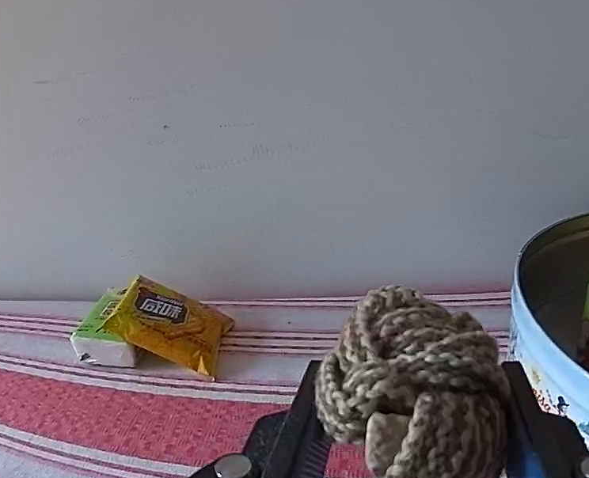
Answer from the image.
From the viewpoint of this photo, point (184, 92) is 12.7 in away.
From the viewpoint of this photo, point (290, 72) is 12.1 in away.
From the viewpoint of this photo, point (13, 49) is 12.9 in away.
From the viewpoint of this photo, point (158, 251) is 15.0 in away.
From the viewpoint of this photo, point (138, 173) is 14.0 in away.
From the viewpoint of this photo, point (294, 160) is 13.1 in away.
